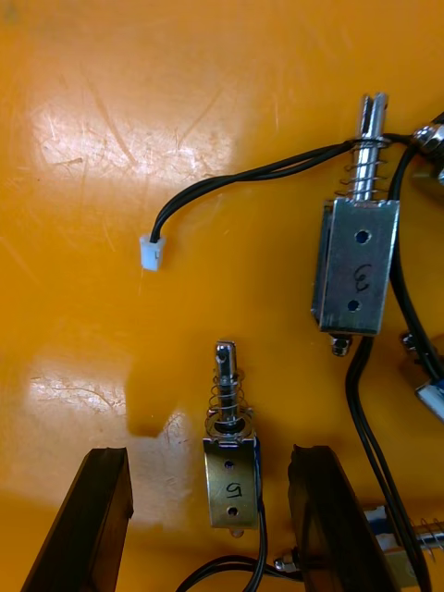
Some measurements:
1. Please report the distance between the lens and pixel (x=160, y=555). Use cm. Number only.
12.4
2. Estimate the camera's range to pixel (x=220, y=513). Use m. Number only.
0.099
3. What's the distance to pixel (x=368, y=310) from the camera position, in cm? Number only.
8.0
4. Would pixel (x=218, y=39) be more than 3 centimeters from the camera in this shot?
Yes
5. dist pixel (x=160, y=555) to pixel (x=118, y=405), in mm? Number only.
59
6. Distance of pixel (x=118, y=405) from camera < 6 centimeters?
No
